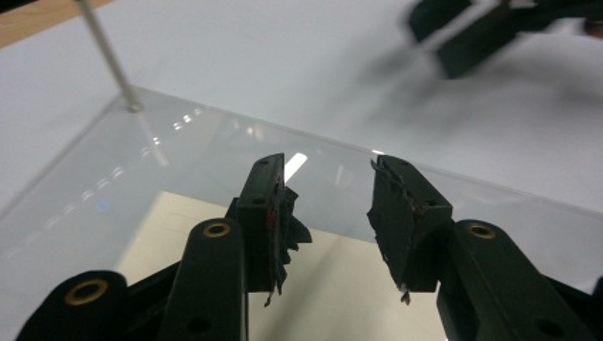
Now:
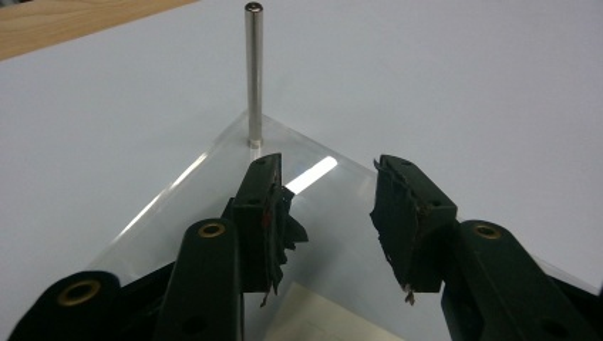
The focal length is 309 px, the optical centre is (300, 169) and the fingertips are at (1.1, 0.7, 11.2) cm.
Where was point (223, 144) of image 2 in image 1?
[109, 115]
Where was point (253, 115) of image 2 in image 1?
[121, 85]
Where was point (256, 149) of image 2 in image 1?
[137, 113]
